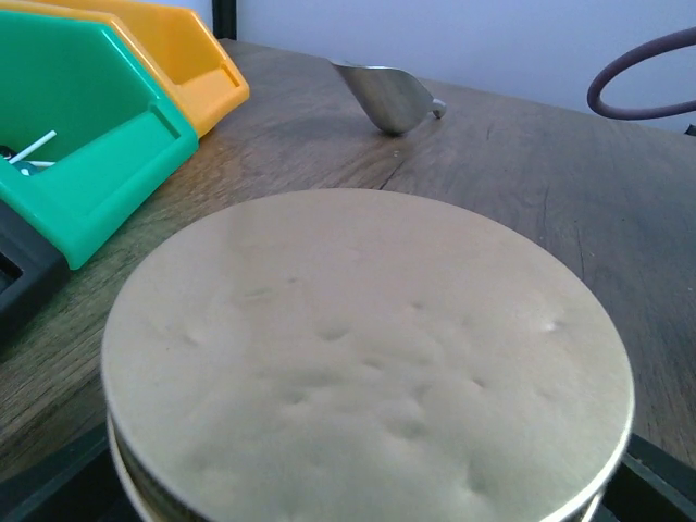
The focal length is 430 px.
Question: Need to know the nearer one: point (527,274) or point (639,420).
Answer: point (527,274)

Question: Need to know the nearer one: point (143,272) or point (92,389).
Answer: point (143,272)

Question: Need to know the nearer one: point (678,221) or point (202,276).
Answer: point (202,276)

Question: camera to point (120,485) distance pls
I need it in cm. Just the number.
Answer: 6.5

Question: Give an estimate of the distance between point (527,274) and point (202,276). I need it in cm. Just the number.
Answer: 6.1

